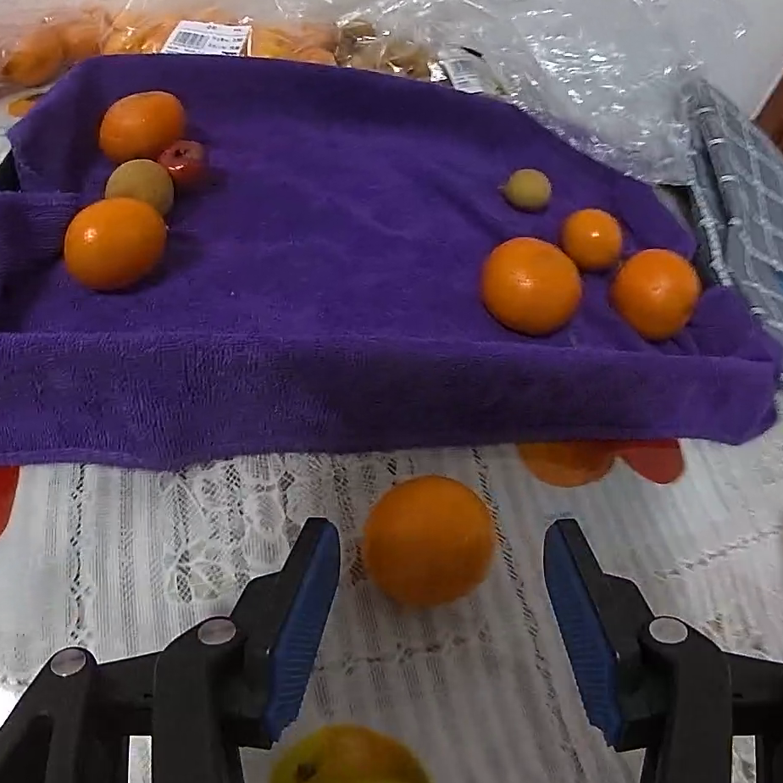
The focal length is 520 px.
To grasp the round orange fruit at pixel (x=532, y=282), the gripper must open about 4.0 cm.
